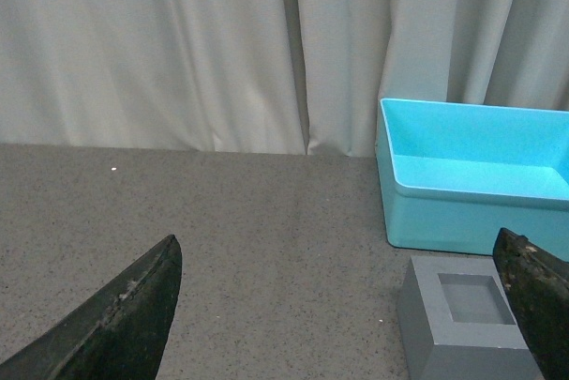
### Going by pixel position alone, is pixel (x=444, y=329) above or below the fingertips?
Pixel (x=444, y=329) appears below the fingertips in the image.

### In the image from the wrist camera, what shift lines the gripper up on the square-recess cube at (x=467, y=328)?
Lining the jaws up with the square-recess cube at (x=467, y=328) requires a translation of 124 mm right and 184 mm down.

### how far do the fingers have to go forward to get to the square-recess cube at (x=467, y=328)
The fingertips would draw even with the square-recess cube at (x=467, y=328) after a forward move of 114 mm.

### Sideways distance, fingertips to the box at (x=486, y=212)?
Measured left/right from the fingertips, the box at (x=486, y=212) sits 203 mm right.

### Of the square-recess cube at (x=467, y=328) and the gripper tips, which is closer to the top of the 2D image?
The gripper tips are closer to the top edge than the square-recess cube at (x=467, y=328).

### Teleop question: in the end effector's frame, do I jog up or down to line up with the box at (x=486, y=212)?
For pointing at the box at (x=486, y=212), the required vertical shift in the gripper's frame is down.

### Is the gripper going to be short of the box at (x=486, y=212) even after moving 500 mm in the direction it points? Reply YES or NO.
NO.

